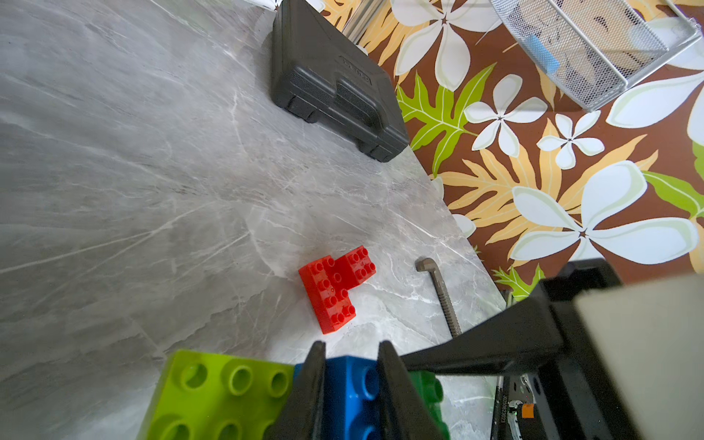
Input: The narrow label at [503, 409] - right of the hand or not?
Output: Yes
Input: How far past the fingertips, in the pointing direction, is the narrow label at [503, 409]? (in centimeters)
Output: 14.6 cm
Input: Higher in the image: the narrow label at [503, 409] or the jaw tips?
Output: The jaw tips
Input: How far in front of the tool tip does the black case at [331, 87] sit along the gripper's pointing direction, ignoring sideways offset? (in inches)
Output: 11.7 in
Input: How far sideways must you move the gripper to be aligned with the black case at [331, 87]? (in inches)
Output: Left by 0.9 in
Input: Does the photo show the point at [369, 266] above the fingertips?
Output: Yes
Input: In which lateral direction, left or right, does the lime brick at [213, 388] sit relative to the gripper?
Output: Left
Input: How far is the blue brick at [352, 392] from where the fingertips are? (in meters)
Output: 0.016 m
